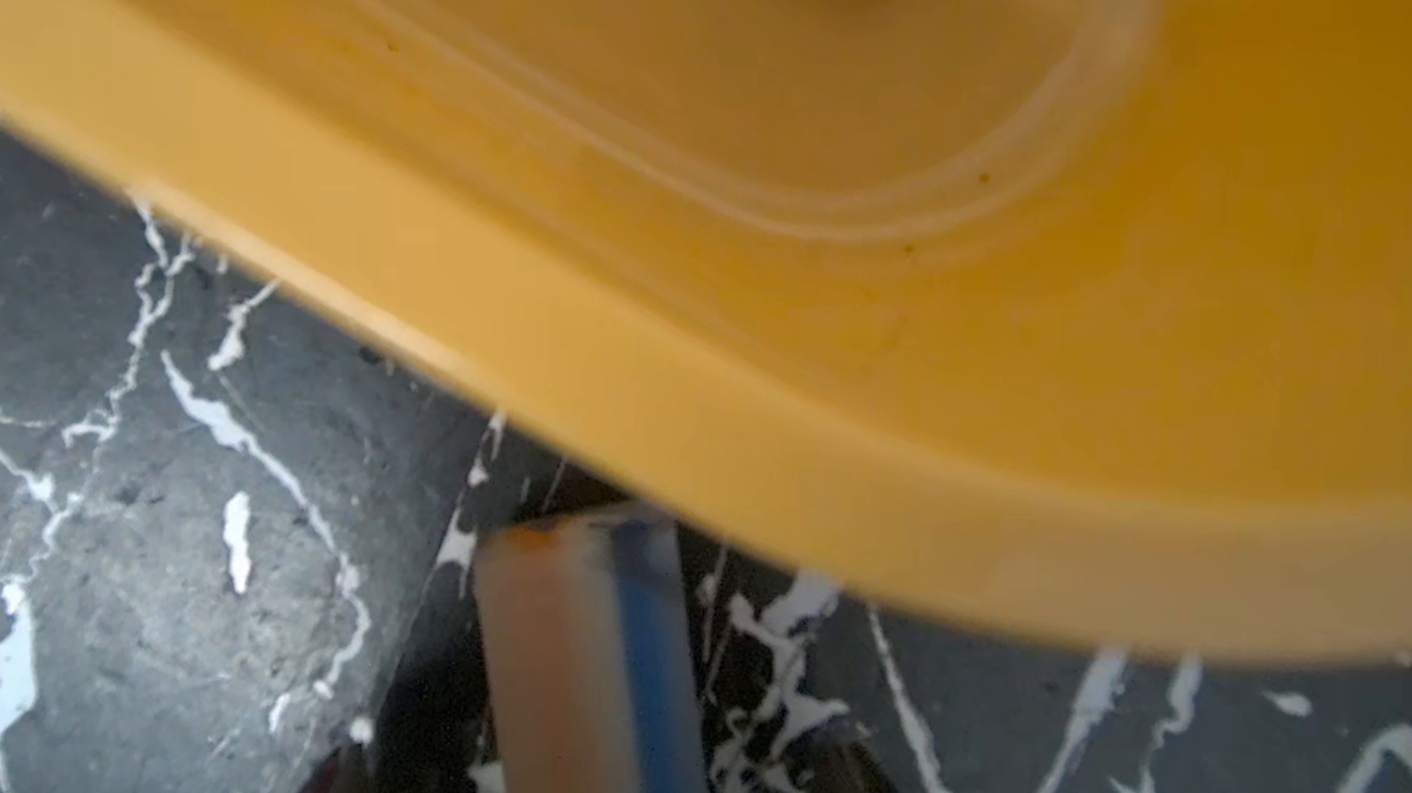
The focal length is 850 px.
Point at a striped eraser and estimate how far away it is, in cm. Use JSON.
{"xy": [582, 608], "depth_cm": 8.4}
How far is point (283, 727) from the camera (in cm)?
10.1
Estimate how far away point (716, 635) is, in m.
0.100
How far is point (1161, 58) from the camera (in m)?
0.087
